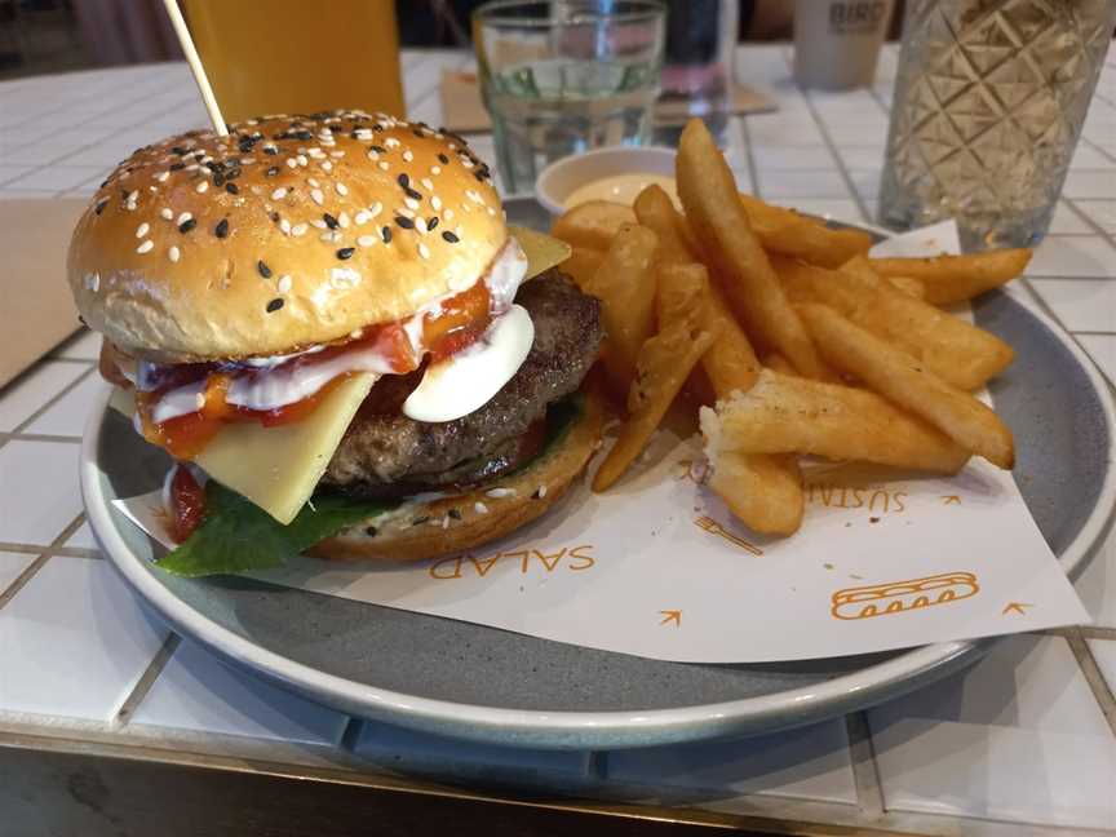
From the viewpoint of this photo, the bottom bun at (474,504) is 28.9 cm away.
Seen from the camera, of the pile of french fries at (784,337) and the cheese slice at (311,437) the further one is the pile of french fries.
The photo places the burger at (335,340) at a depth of 27.9 cm.
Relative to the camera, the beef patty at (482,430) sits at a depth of 28.5 cm.
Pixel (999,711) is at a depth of 25.0 cm.
